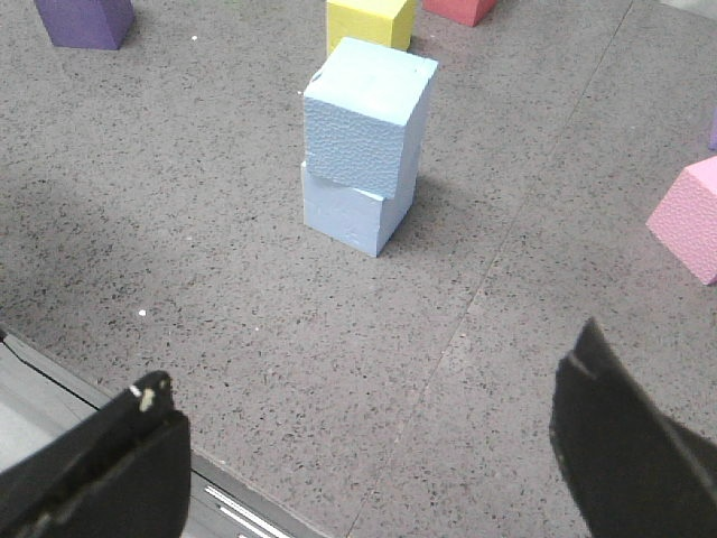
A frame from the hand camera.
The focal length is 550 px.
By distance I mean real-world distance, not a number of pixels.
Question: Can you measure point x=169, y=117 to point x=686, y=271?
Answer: Straight line: 412 mm.

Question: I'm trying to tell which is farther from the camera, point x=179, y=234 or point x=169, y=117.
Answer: Point x=169, y=117, I'd say.

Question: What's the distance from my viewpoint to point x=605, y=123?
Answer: About 481 mm.

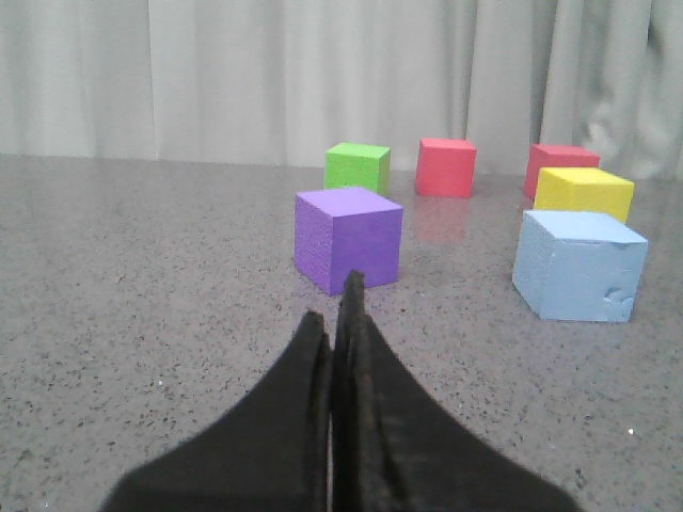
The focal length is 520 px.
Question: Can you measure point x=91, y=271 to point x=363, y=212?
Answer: Straight line: 207 mm.

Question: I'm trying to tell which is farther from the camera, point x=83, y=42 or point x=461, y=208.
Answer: Point x=83, y=42, I'd say.

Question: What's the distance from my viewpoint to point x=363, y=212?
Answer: About 364 mm.

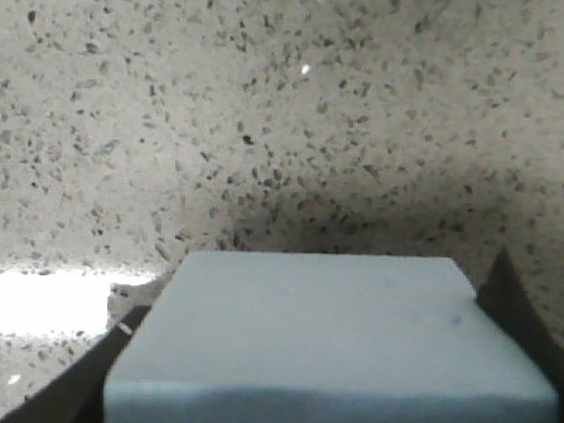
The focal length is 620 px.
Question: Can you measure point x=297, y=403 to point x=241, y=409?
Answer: Straight line: 8 mm.

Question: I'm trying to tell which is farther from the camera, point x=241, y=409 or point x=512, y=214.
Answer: Point x=512, y=214, I'd say.

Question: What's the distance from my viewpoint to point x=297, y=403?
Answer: About 89 mm.

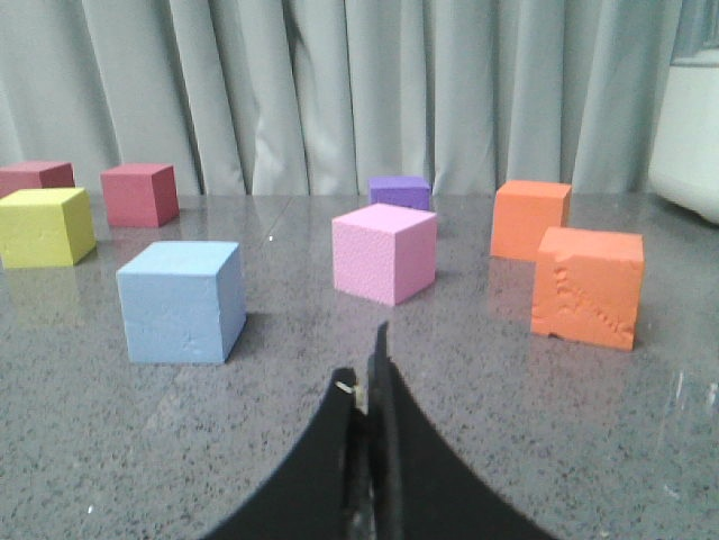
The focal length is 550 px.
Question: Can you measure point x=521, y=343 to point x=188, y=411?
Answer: Straight line: 211 mm.

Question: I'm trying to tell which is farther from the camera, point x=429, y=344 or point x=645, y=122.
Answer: Point x=645, y=122, I'd say.

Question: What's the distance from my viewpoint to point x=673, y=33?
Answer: About 683 mm.

